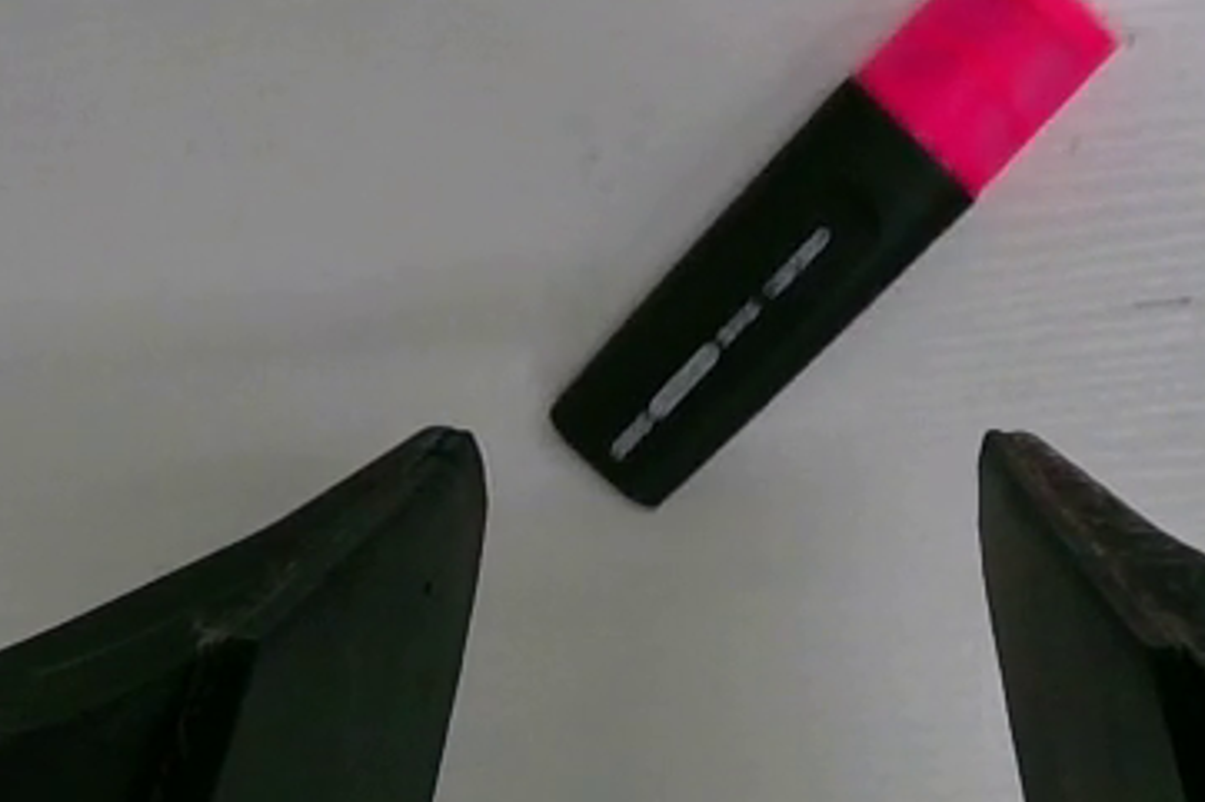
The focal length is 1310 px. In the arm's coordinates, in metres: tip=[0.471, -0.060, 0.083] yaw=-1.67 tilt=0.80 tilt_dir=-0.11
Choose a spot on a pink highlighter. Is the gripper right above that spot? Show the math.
Pink highlighter: pixel (907, 144)
Going straight down, the gripper lands at: (740, 387)
Offset right in the image ≈ 0.025 m
Offset up in the image ≈ 0.037 m
Image right, in the arm's axes = (cos(yaw), sin(yaw)) = (cos(-1.67), sin(-1.67)) = (-0.099, -0.995)
Image up, in the arm's axes = (-sin(yaw), cos(yaw)) = (0.995, -0.099)
Move = offset right · image right + offset up · image up = 0.025 · (-0.099, -0.995) + 0.037 · (0.995, -0.099) = (0.034, -0.029) m
New position = tip + move = (0.471, -0.060) + (0.034, -0.029) = (0.505, -0.089) m
Length of the move = √(0.034² + (-0.029)²) = 0.045 m
Lined up (within 0.02 m)? 0.045 ≥ 0.02, so no
